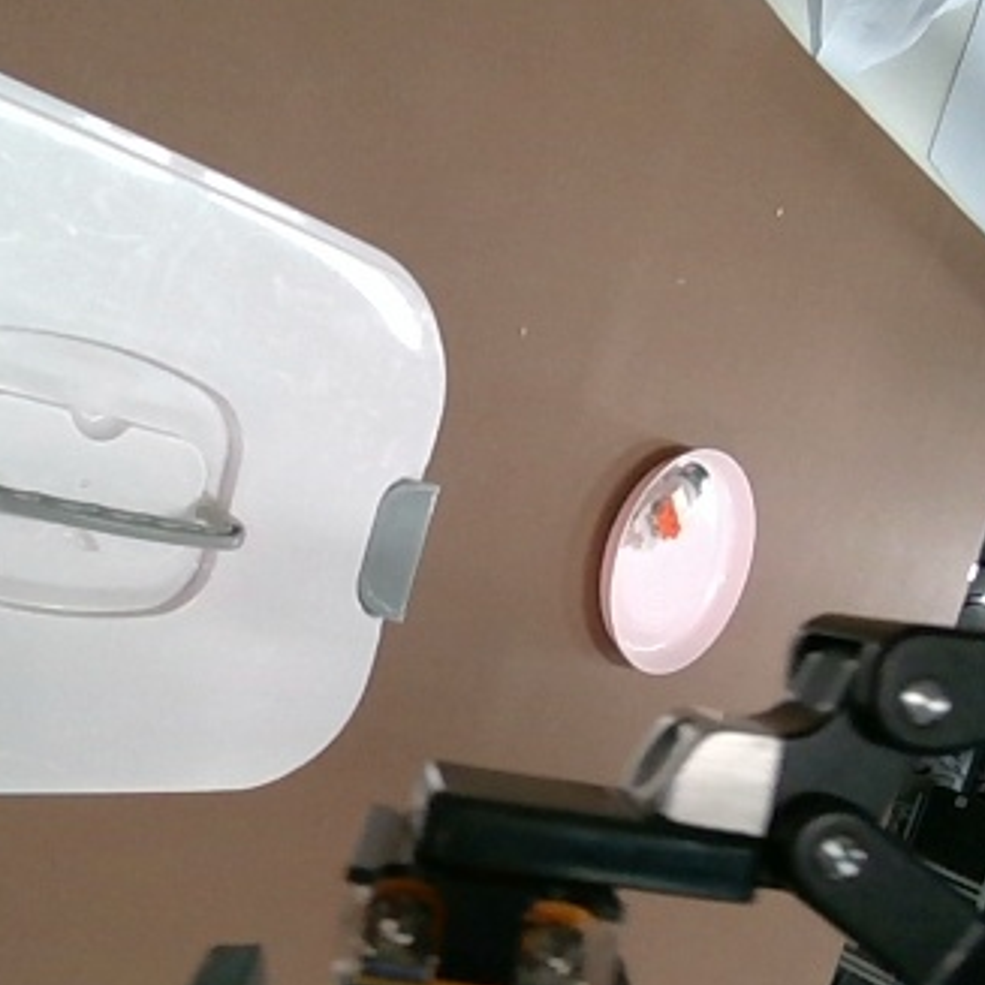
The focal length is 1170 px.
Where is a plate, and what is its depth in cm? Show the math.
Pixel: (676, 561)
Opposite edges: (652, 673), (701, 450)
Apparent size = sqrt((701 - 652)**2 + (673 - 450)**2) = 228 px
Real size ~ 18.4 cm
Distance = focal length * real size / apparent size = 1170 * 18.4 / 228 = 94.4 cm
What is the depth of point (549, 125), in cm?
72.2
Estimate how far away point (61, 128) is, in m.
0.375
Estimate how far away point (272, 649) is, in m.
0.492
